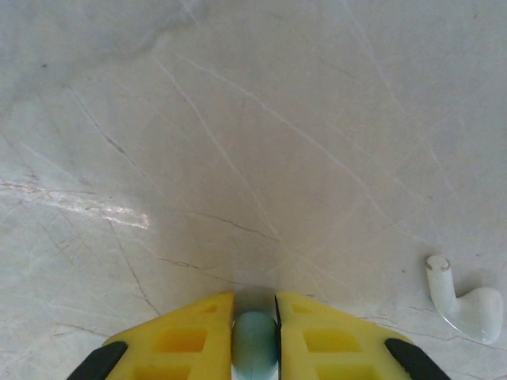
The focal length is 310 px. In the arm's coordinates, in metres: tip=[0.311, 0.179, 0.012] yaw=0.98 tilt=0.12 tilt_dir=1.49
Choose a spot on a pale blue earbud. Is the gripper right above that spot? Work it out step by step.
Pale blue earbud: at (254, 354)
Going straight down, the gripper lands at: (254, 308)
Gap right in the image ≈ -0.002 m
Gap up in the image ≈ -0.001 m
Image right, in the arm's axes = (cos(yaw), sin(yaw)) = (cos(0.98), sin(0.98)) = (0.557, 0.830)
Image up, in the arm's axes = (-sin(yaw), cos(yaw)) = (-0.830, 0.557)
Move = gap right × image right + gap up × image up = -0.002 × (0.557, 0.830) + (-0.001) × (-0.830, 0.557) = (0.000, -0.002) m
Goal = tip + move = (0.311, 0.179) + (0.000, -0.002) = (0.311, 0.177) m
Distance to move = √(0.000² + (-0.002)²) = 0.002 m
Lined up (within 0.02 m)? 0.002 < 0.02, so yes
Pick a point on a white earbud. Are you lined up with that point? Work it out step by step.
White earbud: at (466, 305)
Going straight down, the gripper lands at: (254, 308)
Gap right in the image ≈ 0.066 m
Gap up in the image ≈ -0.001 m
Image right, in the arm's axes = (cos(yaw), sin(yaw)) = (cos(0.98), sin(0.98)) = (0.557, 0.830)
Image up, in the arm's axes = (-sin(yaw), cos(yaw)) = (-0.830, 0.557)
Move = gap right × image right + gap up × image up = 0.066 × (0.557, 0.830) + (-0.001) × (-0.830, 0.557) = (0.038, 0.054) m
Goal = tip + move = (0.311, 0.179) + (0.038, 0.054) = (0.349, 0.233) m
Distance to move = √(0.038² + 0.054²) = 0.066 m
Lined up (within 0.02 m)? 0.066 ≥ 0.02, so no
